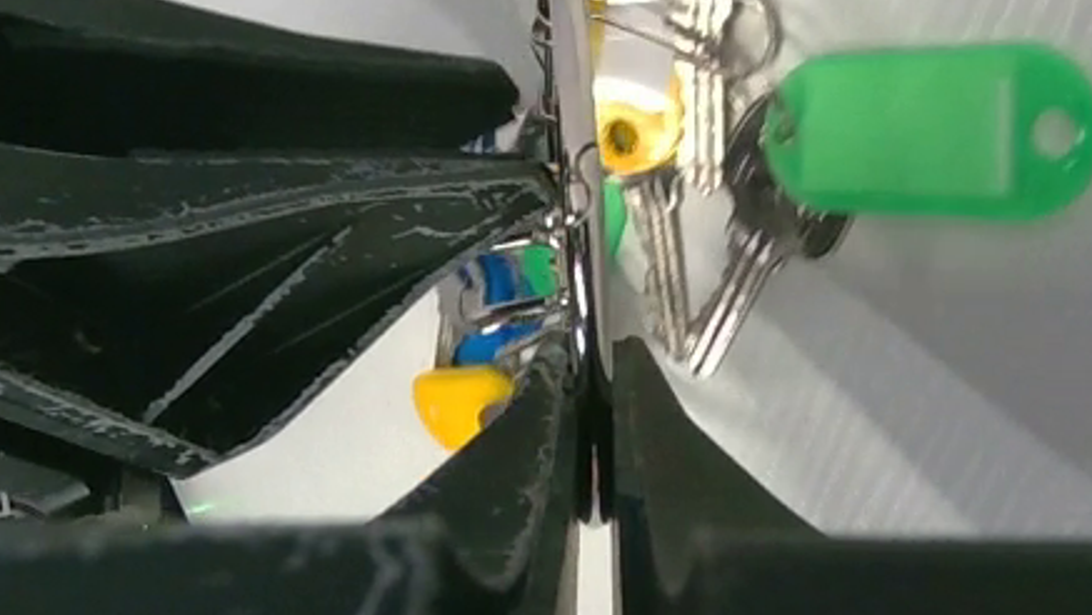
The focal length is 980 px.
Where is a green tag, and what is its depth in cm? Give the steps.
Location: (990, 128)
Endpoints: (934, 48), (934, 213)
Apparent size = 213 − 48 = 165 px
True size ≈ 2.2 cm
Distance = focal length × true size ÷ apparent size = 980 × 2.2 ÷ 165 = 13.1 cm
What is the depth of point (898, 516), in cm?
14.6
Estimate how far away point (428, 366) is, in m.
0.258
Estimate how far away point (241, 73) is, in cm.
16.6
